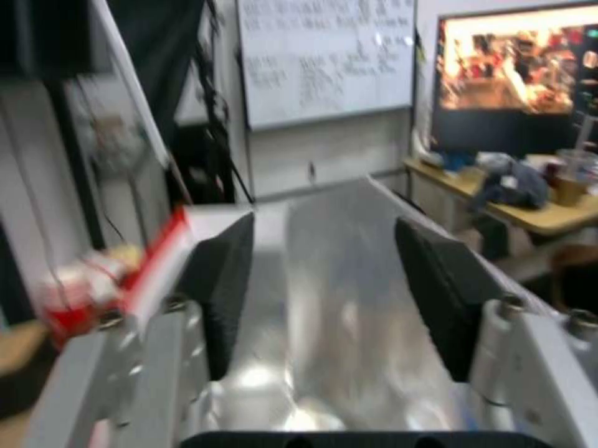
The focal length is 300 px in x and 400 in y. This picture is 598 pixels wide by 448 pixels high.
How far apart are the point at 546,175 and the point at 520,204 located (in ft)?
0.465

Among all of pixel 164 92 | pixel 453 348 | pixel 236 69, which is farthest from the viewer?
pixel 236 69

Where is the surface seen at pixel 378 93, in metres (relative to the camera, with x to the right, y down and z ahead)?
(0.685, -0.868, 2.628)

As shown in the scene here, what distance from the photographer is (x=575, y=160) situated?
1018mm

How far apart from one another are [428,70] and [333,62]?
89.8 centimetres

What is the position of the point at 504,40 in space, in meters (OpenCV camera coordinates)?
(0.723, -0.494, 1.055)

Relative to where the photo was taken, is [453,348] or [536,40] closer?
[453,348]

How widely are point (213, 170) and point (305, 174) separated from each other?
1.033 metres

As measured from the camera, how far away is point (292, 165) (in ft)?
9.083

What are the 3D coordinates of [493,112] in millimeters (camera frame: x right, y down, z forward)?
(726, -319, 1124)

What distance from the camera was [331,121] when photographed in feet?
9.045

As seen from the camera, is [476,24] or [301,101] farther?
[301,101]

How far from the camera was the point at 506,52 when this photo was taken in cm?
106.2

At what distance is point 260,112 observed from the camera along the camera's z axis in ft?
7.606

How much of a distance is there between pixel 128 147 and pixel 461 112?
5.470ft

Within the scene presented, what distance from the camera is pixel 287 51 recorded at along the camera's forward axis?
7.377 ft

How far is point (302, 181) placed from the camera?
2856 millimetres

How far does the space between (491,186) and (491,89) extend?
0.887ft

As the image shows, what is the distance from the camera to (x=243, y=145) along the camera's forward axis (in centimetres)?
244.6

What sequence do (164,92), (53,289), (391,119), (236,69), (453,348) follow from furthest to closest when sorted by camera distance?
(391,119) → (236,69) → (164,92) → (53,289) → (453,348)

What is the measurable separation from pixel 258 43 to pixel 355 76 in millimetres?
826

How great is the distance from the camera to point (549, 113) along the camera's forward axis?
105.4cm

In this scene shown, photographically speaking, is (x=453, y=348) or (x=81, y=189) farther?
(x=81, y=189)
